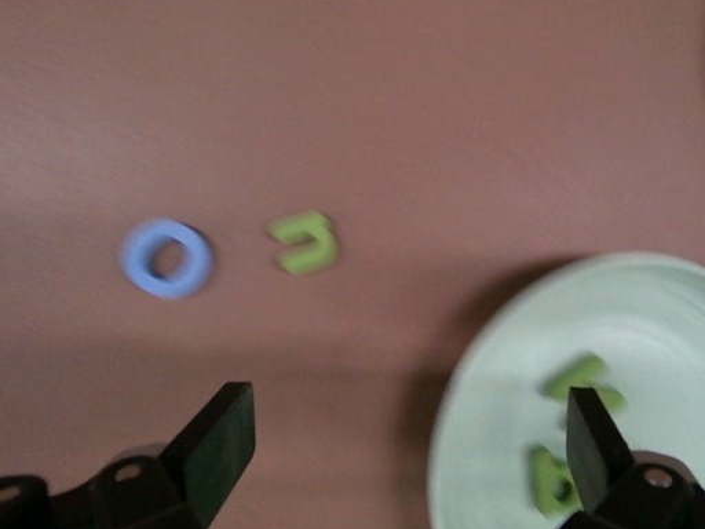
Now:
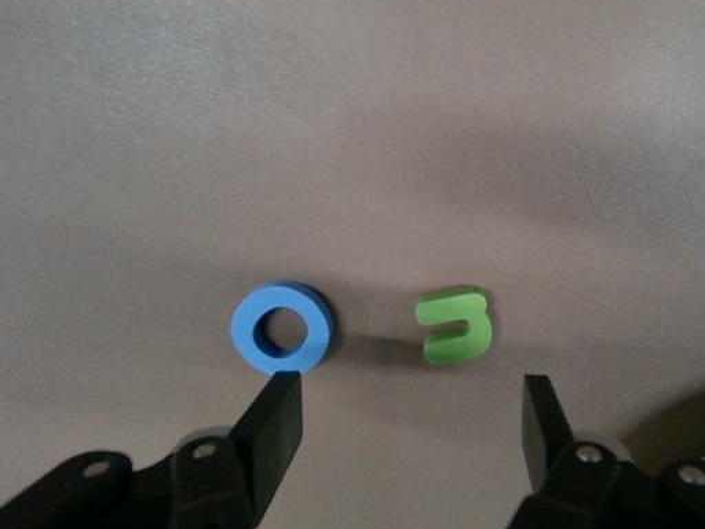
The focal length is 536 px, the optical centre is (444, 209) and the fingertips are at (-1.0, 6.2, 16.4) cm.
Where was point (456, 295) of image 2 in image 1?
[305, 217]
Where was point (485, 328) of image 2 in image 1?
[331, 242]
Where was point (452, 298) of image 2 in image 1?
[302, 219]
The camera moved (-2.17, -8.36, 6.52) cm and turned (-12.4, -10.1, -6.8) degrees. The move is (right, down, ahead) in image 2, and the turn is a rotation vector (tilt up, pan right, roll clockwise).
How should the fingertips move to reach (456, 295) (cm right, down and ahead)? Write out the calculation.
Match in image 1: (305, 217)
Lens distortion: small
Corrected for the turn = (305, 217) rotated by (12.4, 10.1, 6.8) degrees = (407, 90)
Disparity in y = 90 − 295 = -205 px
Pixels from centre = 90 − 209 = -119 px
Depth = (focal length × move down − pixels from centre × move ahead) ÷ disparity = (536 × (-8.36) − (-119) × 6.52) ÷ (-205) = (-4480.96 − (-775.88)) ÷ (-205) = -3705.08 ÷ (-205) = 18.1 cm
Right of the camera = (x − centre x) × depth ÷ focal length = (456 − 444) × 18.1 ÷ 536 = 0.4 cm
Down from the camera = (y − centre y) × depth ÷ focal length = (295 − 209) × 18.1 ÷ 536 = 2.9 cm
From the fingertips = (right, down, depth) − fingertips = (0.4, 2.9, 18.1) − (-1.0, 6.2, 16.4) = (1.4, -3.3, 1.7) cm
Would the fingertips close on that exact spot? no
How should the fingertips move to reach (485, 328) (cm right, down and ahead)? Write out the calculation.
Match in image 1: (331, 242)
Lens distortion: small
Corrected for the turn = (331, 242) rotated by (12.4, 10.1, 6.8) degrees = (430, 118)
Disparity in y = 118 − 328 = -210 px
Pixels from centre = 118 − 209 = -91 px
Depth = (focal length × move down − pixels from centre × move ahead) ÷ disparity = (536 × (-8.36) − (-91) × 6.52) ÷ (-210) = (-4480.96 − (-593.32)) ÷ (-210) = -3887.64 ÷ (-210) = 18.5 cm
Right of the camera = (x − centre x) × depth ÷ focal length = (485 − 444) × 18.5 ÷ 536 = 1.4 cm
Down from the camera = (y − centre y) × depth ÷ focal length = (328 − 209) × 18.5 ÷ 536 = 4.1 cm
From the fingertips = (right, down, depth) − fingertips = (1.4, 4.1, 18.5) − (-1.0, 6.2, 16.4) = (2.4, -2.1, 2.1) cm
Would the fingertips close on that exact spot? no
